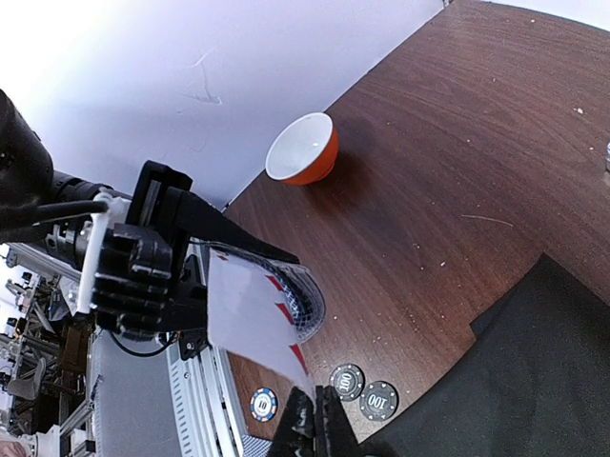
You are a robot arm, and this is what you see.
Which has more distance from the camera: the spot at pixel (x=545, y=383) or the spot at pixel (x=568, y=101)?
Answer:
The spot at pixel (x=568, y=101)
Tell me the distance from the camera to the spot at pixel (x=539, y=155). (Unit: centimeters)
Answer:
26.8 centimetres
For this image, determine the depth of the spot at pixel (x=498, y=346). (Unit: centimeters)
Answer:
21.0 centimetres
